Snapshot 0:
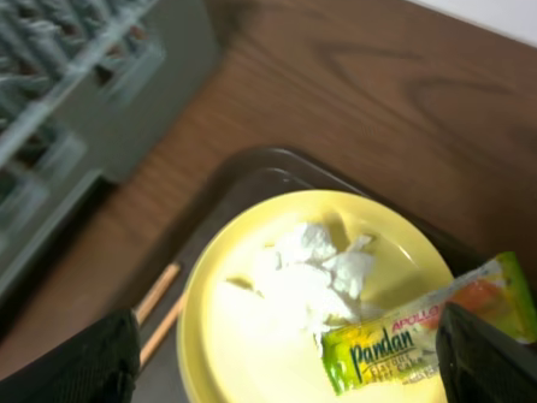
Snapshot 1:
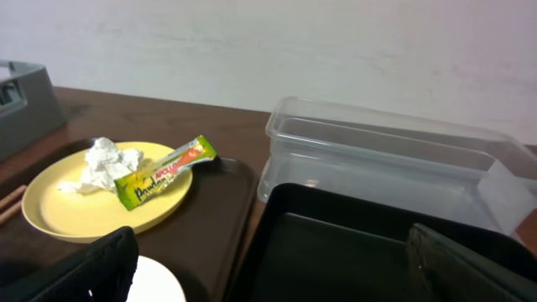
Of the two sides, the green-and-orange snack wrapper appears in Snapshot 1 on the left.
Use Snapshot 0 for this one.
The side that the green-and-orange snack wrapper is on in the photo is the right.
